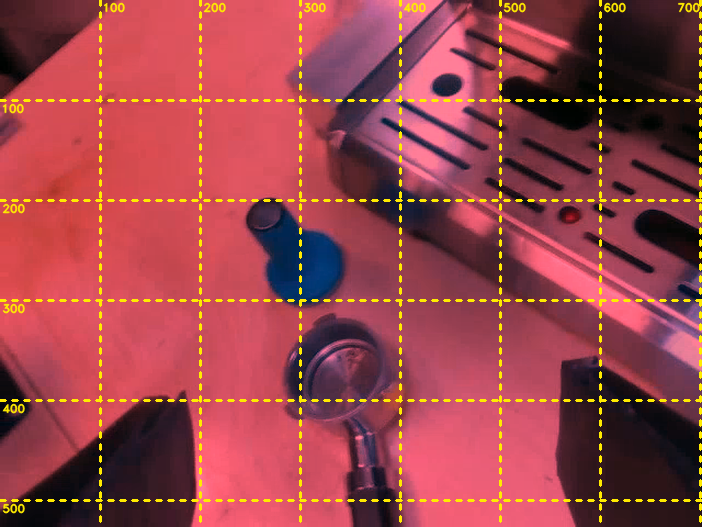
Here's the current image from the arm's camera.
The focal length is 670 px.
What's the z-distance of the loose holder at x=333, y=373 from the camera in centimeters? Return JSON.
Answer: {"estimate_cm": 37.4}
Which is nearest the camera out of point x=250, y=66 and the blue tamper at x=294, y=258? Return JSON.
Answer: {"estimate": "blue tamper at x=294, y=258"}
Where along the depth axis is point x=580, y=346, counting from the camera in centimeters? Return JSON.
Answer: {"estimate_cm": 36.3}
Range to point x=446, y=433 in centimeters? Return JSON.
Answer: {"estimate_cm": 36.2}
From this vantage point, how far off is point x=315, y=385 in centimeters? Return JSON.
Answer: {"estimate_cm": 37.4}
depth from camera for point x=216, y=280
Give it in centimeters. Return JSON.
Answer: {"estimate_cm": 45.5}
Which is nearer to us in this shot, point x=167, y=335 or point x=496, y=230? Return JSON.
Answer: {"estimate": "point x=496, y=230"}
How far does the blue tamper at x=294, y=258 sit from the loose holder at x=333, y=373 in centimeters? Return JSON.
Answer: {"estimate_cm": 7.1}
